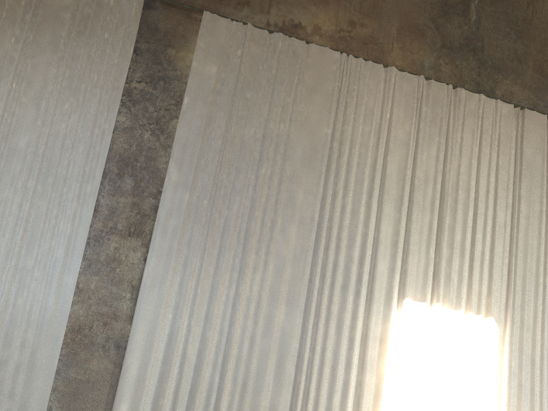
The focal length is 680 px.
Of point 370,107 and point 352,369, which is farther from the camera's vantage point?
point 370,107

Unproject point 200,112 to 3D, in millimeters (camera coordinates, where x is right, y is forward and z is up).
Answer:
(-1190, 11436, 1492)

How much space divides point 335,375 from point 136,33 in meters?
6.41

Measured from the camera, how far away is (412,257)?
11.4 metres

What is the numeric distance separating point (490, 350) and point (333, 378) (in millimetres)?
2825

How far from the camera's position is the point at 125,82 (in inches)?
453

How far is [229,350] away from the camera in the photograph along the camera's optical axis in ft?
33.0

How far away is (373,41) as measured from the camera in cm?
1300

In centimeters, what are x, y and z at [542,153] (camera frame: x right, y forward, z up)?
(504, 1286, 97)

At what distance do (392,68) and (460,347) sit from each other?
511 centimetres

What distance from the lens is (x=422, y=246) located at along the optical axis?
37.9 feet

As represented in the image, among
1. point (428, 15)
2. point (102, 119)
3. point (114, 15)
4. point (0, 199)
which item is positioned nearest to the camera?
point (0, 199)

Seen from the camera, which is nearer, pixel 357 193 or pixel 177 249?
pixel 177 249

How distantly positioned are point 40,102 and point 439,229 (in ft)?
22.2

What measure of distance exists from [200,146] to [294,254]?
230 cm

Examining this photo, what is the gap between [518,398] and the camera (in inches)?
431

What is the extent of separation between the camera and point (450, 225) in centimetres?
1184

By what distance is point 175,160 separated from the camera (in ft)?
36.2

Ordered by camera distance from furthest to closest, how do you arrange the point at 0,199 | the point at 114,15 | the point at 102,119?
the point at 114,15
the point at 102,119
the point at 0,199

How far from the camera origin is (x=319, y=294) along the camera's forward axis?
10797 mm

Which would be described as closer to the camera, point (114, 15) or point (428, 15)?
point (114, 15)

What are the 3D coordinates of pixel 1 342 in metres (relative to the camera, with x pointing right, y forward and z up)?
(-3.79, 9.43, -1.90)

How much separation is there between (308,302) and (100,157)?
12.9 ft
